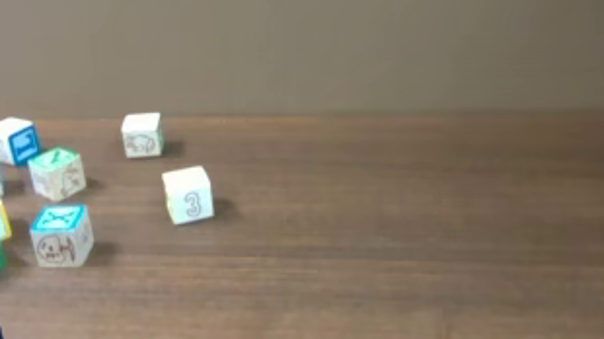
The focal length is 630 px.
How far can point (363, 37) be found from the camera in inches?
23.71

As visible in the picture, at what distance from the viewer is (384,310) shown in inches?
14.93

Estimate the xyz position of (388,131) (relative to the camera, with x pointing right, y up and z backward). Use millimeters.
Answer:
(82, 36, -594)

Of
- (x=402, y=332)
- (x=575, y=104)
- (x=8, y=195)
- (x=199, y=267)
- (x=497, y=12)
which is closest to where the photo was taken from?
(x=402, y=332)

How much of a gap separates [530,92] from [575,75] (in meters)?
0.046

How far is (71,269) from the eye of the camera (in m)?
0.423

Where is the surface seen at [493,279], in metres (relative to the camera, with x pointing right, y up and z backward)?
(0.121, -0.069, -0.400)

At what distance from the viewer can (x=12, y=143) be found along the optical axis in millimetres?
546

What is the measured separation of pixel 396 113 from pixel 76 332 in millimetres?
375

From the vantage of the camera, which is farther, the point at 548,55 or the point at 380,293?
the point at 548,55

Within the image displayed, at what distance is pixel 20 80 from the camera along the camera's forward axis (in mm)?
635

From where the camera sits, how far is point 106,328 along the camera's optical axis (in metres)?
0.374

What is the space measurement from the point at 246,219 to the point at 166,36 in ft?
0.769

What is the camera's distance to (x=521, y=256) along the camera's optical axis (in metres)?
0.421

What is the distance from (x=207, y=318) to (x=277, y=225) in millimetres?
105

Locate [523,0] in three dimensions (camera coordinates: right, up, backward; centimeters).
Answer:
(20.7, 15.8, -57.9)

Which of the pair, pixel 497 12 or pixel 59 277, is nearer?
pixel 59 277

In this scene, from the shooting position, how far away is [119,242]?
1.472 ft

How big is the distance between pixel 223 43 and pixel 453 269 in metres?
0.323

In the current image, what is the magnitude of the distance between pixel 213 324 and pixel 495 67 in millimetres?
389

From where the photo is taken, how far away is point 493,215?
0.464 m

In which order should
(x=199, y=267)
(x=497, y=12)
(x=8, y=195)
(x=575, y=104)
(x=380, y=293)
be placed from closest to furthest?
(x=380, y=293)
(x=199, y=267)
(x=8, y=195)
(x=497, y=12)
(x=575, y=104)

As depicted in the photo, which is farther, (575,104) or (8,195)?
(575,104)
